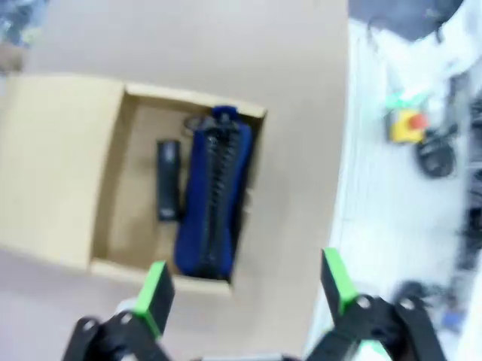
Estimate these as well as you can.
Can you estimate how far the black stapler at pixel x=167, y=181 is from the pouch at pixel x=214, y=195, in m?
Roughly 0.085 meters in a straight line.
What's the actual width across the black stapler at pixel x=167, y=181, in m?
roughly 0.030 meters
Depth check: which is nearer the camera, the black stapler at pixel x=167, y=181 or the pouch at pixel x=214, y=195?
Pretty sure it's the pouch.
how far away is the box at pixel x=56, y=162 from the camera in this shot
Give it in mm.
Estimated at 279 millimeters.
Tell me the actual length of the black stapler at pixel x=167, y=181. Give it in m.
Roughly 0.108 meters.
